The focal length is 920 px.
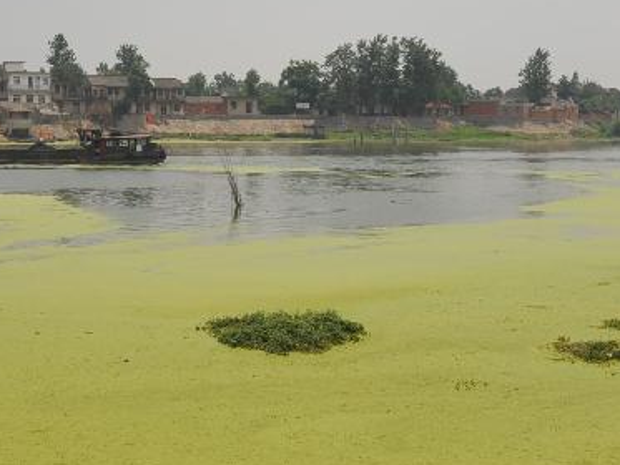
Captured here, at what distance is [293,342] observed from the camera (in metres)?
10.7

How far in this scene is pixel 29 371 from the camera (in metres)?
9.74

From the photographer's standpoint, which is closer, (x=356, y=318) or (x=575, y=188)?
(x=356, y=318)

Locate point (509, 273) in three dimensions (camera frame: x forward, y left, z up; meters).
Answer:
(16.75, -3.63, -0.75)

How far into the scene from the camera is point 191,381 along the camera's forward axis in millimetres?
9434

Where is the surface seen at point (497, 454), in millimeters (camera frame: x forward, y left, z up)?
(7404, -1521, -1803)

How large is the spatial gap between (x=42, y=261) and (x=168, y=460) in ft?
41.0

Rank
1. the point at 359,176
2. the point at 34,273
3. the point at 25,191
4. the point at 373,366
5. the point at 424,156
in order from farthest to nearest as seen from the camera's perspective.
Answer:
the point at 424,156 → the point at 359,176 → the point at 25,191 → the point at 34,273 → the point at 373,366

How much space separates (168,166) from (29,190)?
20732 mm

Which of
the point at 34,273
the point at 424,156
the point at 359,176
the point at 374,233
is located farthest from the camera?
the point at 424,156

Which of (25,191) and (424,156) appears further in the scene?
(424,156)

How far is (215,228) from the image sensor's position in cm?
2642

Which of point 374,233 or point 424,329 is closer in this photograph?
point 424,329

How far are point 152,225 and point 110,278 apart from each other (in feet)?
35.0

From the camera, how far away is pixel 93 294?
14725 mm

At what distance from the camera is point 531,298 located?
46.4 ft

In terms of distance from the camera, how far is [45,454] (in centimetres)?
733

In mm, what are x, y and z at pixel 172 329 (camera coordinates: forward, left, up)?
(11866, 1798, -1270)

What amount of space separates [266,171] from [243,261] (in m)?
36.0

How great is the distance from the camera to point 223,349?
10709 millimetres

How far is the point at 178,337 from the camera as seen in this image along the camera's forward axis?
1134 cm

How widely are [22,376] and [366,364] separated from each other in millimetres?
3702

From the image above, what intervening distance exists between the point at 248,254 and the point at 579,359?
35.6 ft
